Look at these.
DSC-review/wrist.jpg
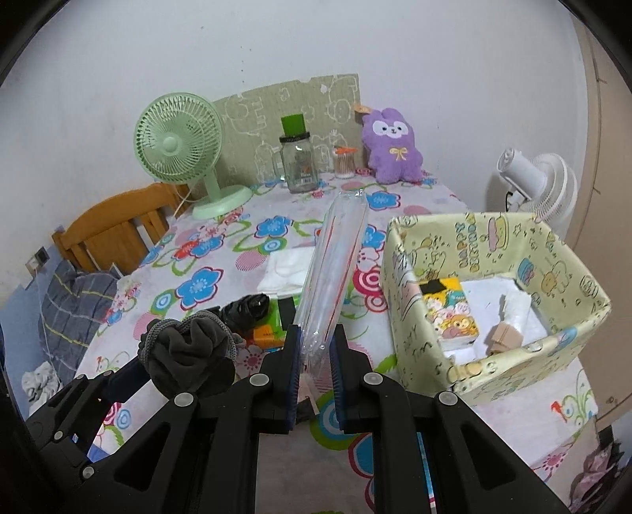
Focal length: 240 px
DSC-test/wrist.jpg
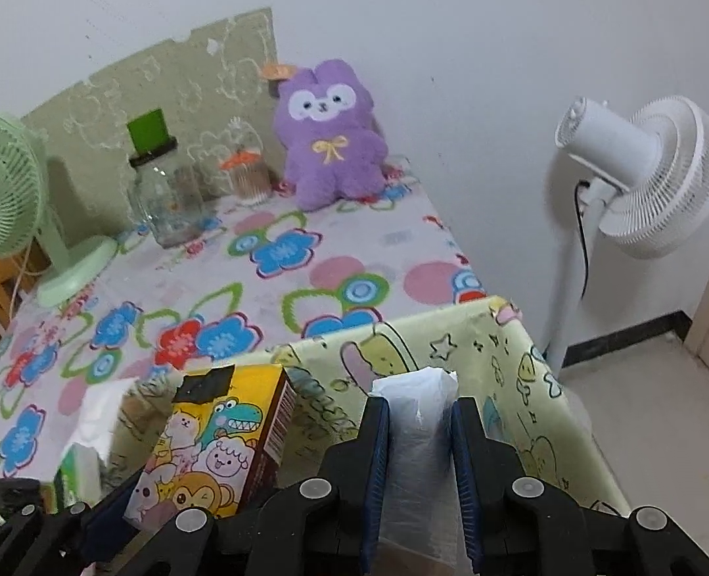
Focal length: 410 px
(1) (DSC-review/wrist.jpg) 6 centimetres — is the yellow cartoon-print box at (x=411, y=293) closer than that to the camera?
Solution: no
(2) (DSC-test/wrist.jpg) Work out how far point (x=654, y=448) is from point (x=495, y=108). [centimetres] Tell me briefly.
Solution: Close to 93.6 centimetres.
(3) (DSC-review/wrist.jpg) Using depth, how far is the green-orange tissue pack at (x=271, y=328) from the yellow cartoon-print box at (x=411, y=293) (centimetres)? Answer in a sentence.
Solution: The distance is about 14.6 centimetres.
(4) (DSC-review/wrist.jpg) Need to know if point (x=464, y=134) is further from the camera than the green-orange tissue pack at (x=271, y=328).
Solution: yes
